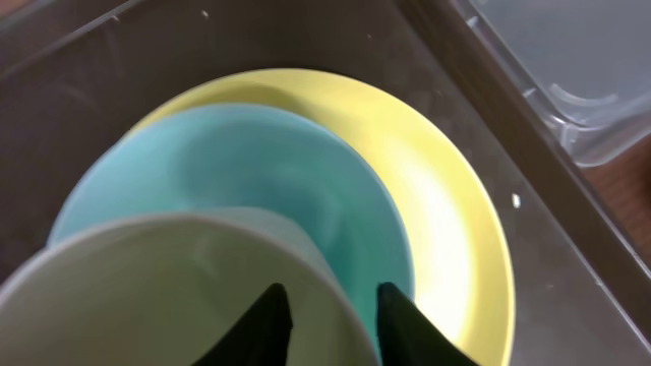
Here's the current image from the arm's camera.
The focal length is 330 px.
Query: depth from camera for point (365, 246)
(Unit: millimetres) Roughly is fine. Tell me briefly.
Result: The depth of point (365, 246) is 139 millimetres.
Query: Work out how far point (425, 279) is from point (553, 148). (Unit: millimetres) Roughly is fine. Tell me briefly.
Result: Measured point to point, point (425, 279) and point (553, 148) are 85 millimetres apart.
Query: Tell me how far into the scene point (630, 222) sits, measured from the camera. (Unit: millimetres) Roughly is fine. Tell me briefly.
Result: Point (630, 222) appears at a camera distance of 152 millimetres.
Query: Does point (227, 21) appear deeper in the image than point (425, 279)? Write 1 for yes and 0 for no.
Result: 1
Query: How far off is point (630, 222) from point (227, 21) (millimetres)? Roughly is fine. Tell me briefly.
Result: The real-world distance between point (227, 21) and point (630, 222) is approximately 220 millimetres.
